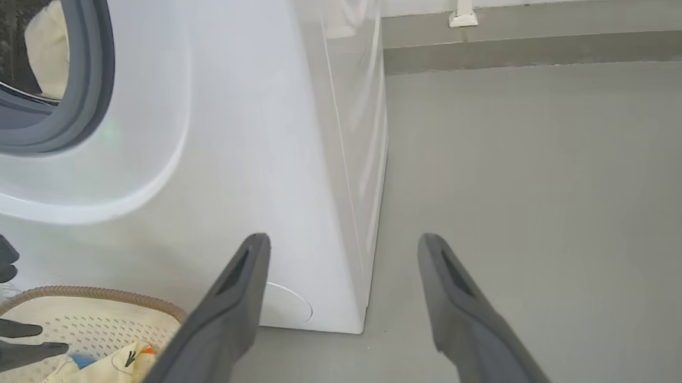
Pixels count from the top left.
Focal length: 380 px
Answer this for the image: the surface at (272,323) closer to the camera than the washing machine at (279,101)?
no
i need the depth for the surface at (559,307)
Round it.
45cm
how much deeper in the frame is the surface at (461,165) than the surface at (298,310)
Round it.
26cm
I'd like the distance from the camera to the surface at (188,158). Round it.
28cm
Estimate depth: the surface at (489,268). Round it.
51cm
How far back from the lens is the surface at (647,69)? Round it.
86cm
